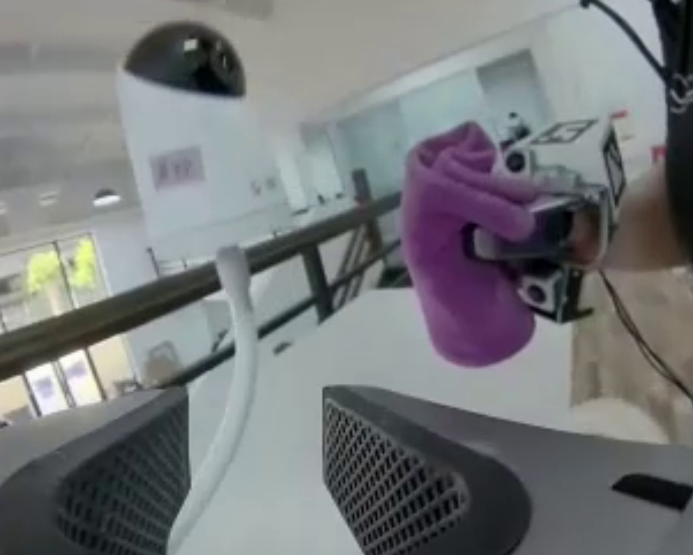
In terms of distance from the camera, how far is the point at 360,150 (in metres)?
6.476

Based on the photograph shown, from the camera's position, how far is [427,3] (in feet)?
11.071

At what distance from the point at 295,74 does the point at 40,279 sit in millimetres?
6580

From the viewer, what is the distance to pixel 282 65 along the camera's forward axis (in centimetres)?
456.4

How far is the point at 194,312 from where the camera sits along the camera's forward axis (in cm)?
710.3

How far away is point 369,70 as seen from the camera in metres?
4.086

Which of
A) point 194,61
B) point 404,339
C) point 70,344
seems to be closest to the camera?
point 194,61

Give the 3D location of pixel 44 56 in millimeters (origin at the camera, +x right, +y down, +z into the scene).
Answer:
(-3667, -2720, 2703)

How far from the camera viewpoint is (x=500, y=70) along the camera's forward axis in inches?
200.33

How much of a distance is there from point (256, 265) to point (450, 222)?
90.0 centimetres

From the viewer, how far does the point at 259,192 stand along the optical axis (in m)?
0.148

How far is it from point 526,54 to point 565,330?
19.457 feet

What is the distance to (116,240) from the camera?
663.9cm

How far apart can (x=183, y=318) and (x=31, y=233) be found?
3.834m

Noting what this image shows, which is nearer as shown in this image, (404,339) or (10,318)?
(404,339)

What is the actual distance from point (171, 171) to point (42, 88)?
18.349ft

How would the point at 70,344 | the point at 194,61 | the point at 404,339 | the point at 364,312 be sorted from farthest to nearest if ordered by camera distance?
the point at 364,312 → the point at 404,339 → the point at 70,344 → the point at 194,61

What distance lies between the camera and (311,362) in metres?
0.873

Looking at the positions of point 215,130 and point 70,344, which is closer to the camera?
point 215,130

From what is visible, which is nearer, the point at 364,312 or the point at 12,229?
the point at 364,312

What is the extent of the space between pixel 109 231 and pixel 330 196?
5003mm

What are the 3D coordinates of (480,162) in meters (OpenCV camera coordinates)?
(0.073, -0.058, 0.180)

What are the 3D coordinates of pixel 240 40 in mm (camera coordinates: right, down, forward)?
(-1518, -3729, 4485)
